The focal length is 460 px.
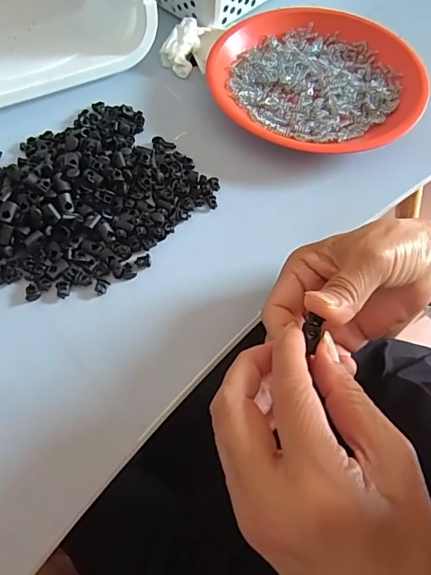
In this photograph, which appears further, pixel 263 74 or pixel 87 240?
pixel 263 74

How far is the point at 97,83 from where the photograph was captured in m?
0.40

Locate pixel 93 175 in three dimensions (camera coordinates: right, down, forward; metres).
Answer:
(-0.094, -0.087, 0.338)

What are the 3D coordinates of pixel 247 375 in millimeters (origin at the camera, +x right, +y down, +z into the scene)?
(14, 39, 230)

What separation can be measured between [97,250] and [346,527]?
22.3 centimetres

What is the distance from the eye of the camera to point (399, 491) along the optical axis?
0.698 feet

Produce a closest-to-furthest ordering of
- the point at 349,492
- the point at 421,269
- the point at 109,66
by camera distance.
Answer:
1. the point at 349,492
2. the point at 421,269
3. the point at 109,66

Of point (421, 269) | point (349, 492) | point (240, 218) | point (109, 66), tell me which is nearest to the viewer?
point (349, 492)

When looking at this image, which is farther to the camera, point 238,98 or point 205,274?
point 238,98

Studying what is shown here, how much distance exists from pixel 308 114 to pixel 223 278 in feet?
0.57

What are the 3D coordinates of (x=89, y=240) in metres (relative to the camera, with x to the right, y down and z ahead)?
(-0.092, -0.036, 0.330)

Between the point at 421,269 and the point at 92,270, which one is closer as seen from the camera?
the point at 421,269

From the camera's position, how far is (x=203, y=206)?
35.5cm

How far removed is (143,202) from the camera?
13.70 inches

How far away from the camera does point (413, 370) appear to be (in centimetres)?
46.9

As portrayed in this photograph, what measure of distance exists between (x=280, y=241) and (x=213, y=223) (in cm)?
5.3

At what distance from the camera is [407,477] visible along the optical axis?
0.714 feet

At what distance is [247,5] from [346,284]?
1.163 ft

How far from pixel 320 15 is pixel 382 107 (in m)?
0.13

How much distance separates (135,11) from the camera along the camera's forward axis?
1.281ft

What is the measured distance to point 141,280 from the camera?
0.33m

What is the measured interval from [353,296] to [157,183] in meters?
0.18

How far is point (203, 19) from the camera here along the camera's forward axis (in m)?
0.43
